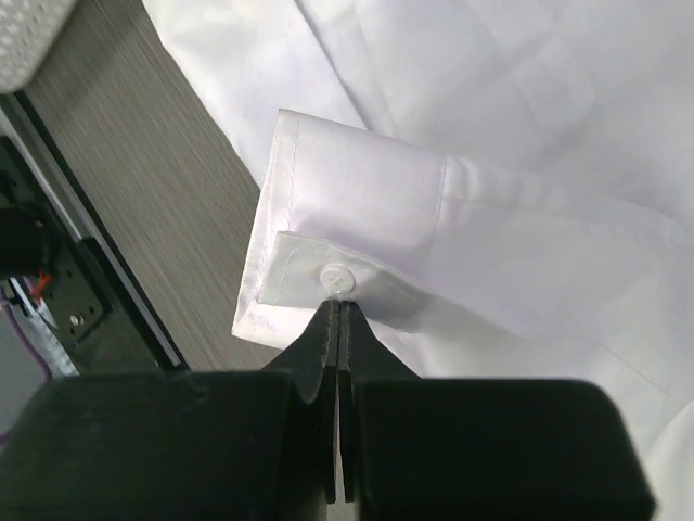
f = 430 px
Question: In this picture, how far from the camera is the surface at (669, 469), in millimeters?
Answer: Looks like 201mm.

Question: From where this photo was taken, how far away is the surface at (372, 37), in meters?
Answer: Around 0.230m.

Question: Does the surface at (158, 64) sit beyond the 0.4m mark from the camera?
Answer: Nope.

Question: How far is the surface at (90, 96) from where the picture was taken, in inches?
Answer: Estimated at 13.4in.

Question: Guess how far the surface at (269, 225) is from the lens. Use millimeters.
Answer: Estimated at 134mm.

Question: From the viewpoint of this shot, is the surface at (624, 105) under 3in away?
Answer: Nope.

